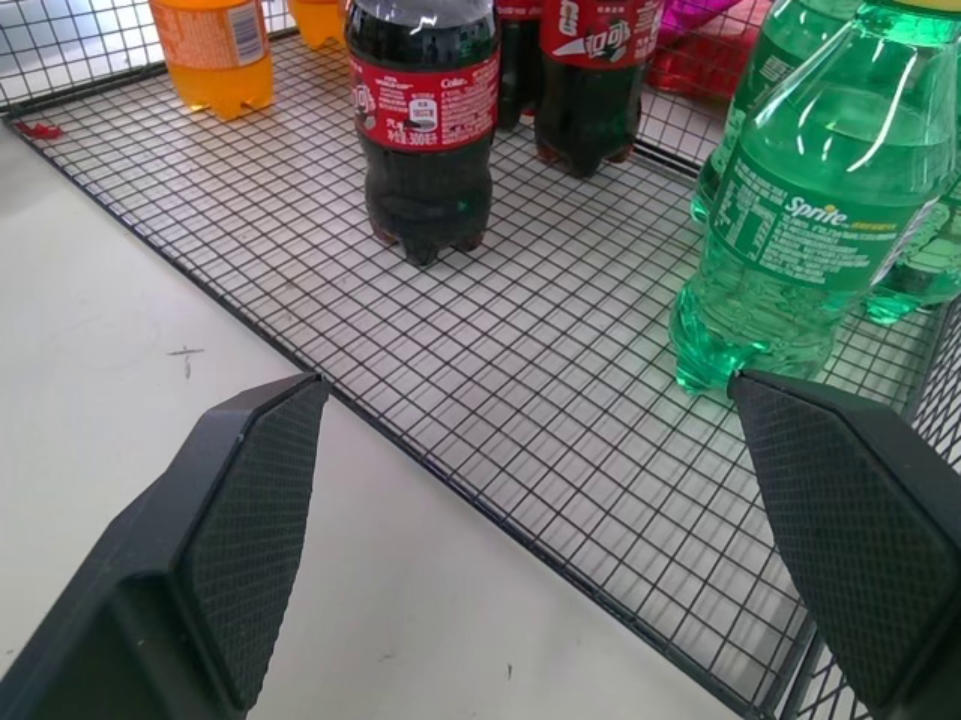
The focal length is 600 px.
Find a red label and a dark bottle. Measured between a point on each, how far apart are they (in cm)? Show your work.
Red label: pixel (409, 111), depth ≈ 23.7 cm
Dark bottle: pixel (422, 53), depth ≈ 22.3 cm
Difference across the image ≈ 1.8 cm
Depth difference = 23.7 - 22.3 = 1.4 cm
Distance = sqrt(difference across the image^2 + depth difference^2) = sqrt(1.8^2 + 1.4^2) = 2.3 cm
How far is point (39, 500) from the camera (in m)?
0.208
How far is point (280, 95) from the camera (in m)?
0.418
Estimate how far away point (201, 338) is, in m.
0.262
